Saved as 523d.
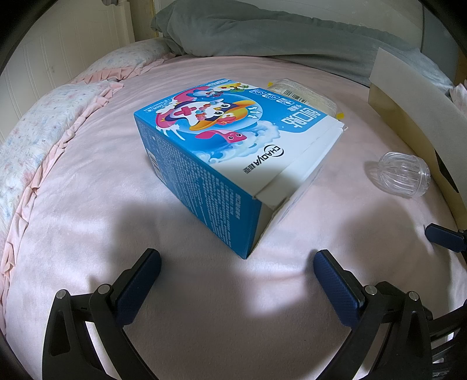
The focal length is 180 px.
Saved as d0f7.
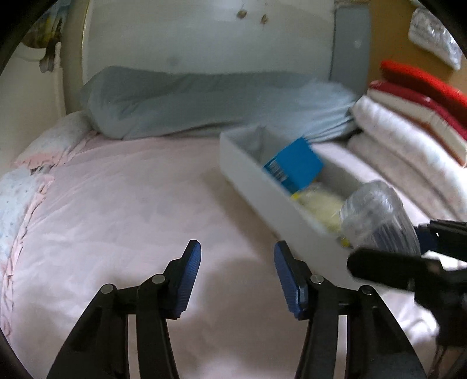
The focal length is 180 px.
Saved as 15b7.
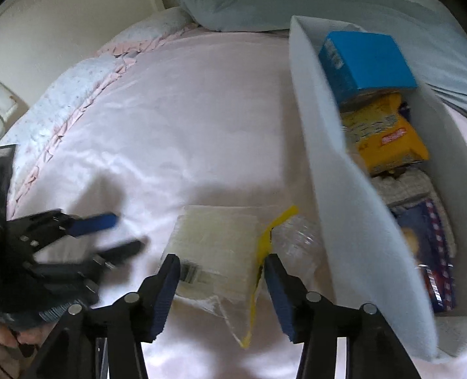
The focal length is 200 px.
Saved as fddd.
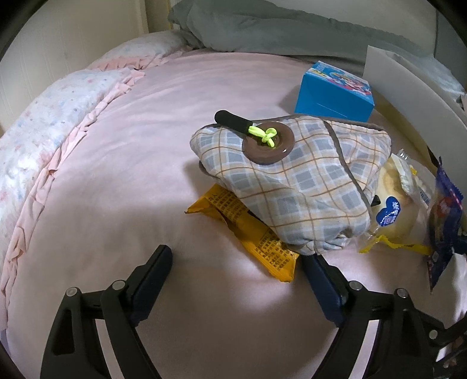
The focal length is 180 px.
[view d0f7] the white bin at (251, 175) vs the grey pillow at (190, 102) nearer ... white bin
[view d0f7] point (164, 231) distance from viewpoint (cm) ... 25.5
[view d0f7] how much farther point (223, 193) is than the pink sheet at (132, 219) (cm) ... 6.9
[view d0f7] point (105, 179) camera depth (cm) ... 34.5
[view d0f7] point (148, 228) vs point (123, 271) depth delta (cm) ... 6.2
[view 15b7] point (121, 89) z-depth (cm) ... 39.5
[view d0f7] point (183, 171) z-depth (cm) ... 38.7
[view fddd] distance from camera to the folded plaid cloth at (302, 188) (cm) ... 7.8
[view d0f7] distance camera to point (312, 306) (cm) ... 6.2
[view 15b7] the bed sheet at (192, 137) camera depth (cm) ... 23.8
